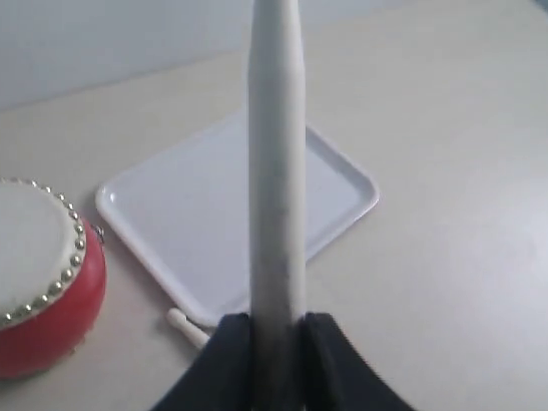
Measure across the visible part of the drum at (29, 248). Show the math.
True size: about 14.5 cm
Opposite edges: (29, 180), (29, 374)
Size in the image = 374 - 180 = 194 px
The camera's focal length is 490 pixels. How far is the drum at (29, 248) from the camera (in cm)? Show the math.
Depth = focal length * true size / size in the image = 490 * 14.5 / 194 = 36.6 cm
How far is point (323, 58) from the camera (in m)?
0.69
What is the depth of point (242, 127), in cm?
58.5
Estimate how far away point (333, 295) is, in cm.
47.8
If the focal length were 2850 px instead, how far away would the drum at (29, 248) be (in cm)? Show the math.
Depth = focal length * true size / size in the image = 2850 * 14.5 / 194 = 213.0 cm
